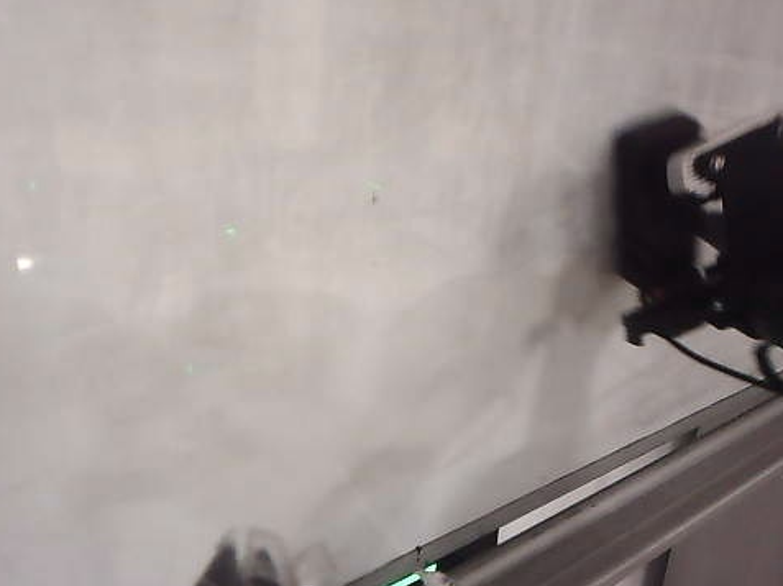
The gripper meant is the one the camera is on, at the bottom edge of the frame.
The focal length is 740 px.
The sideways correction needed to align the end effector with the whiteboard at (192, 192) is 4.7 centimeters to the left.
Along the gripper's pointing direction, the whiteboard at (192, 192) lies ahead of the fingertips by 24.8 centimeters.
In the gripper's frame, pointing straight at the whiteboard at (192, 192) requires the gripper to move down.
